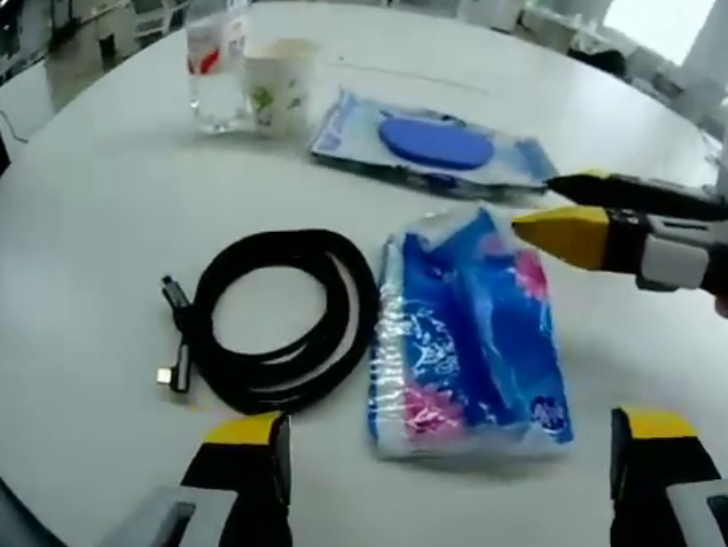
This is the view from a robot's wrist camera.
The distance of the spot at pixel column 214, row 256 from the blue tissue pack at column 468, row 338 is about 16.3cm.
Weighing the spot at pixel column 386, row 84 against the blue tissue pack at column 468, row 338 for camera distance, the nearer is the blue tissue pack at column 468, row 338.
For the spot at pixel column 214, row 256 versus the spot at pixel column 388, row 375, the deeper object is the spot at pixel column 214, row 256.
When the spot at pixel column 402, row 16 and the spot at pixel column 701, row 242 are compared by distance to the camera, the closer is the spot at pixel column 701, row 242.
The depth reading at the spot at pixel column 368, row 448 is 14.7cm.
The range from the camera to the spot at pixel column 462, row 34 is 65.4cm.
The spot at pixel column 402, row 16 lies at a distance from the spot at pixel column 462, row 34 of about 18.3cm.
